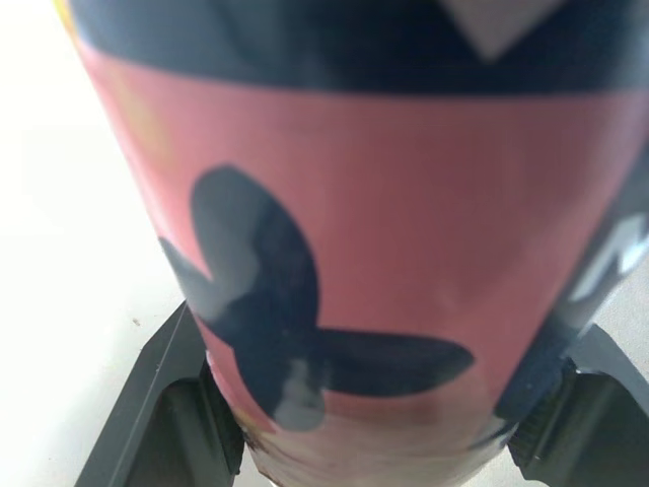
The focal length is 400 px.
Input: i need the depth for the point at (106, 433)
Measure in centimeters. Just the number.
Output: 5.5
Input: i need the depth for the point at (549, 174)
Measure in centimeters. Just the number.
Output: 4.1
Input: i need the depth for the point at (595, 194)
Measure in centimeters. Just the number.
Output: 4.5
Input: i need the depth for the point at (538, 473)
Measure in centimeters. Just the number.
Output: 6.6
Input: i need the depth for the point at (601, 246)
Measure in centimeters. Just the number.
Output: 5.1
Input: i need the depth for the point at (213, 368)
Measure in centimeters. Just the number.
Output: 6.1
